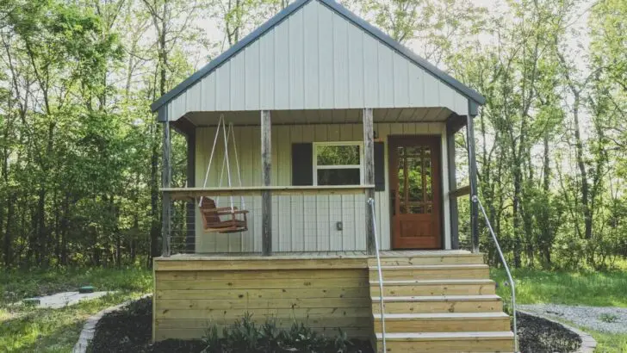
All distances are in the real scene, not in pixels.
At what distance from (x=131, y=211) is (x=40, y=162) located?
325 cm

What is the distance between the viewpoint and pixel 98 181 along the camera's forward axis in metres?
13.0

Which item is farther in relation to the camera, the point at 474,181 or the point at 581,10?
the point at 581,10

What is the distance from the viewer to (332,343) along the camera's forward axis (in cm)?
568

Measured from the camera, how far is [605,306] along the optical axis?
9.00 metres

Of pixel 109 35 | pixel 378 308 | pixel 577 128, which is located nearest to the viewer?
pixel 378 308

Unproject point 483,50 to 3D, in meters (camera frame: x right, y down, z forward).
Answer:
(5.45, -4.04, 16.02)

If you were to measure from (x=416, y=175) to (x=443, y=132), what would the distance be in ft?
2.71

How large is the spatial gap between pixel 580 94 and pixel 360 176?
1163 centimetres

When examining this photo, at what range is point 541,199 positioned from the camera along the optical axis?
13633 millimetres

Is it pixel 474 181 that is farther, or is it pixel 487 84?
pixel 487 84

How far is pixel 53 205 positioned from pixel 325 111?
11.4 meters

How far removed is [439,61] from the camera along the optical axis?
56.6 ft

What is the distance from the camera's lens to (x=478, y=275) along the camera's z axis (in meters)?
5.99

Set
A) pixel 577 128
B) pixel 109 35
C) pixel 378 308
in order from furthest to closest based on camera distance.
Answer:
pixel 577 128
pixel 109 35
pixel 378 308

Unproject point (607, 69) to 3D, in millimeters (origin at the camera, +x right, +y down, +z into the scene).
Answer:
(8607, -3138, 14625)

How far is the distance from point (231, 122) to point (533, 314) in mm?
5502

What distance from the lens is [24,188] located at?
1354 centimetres

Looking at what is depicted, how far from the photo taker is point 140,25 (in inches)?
720

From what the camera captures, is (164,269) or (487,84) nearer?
(164,269)

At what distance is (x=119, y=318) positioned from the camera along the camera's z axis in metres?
7.07

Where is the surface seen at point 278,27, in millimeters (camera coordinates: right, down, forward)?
(-477, -2031, 6832)

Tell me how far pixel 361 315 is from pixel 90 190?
982 cm
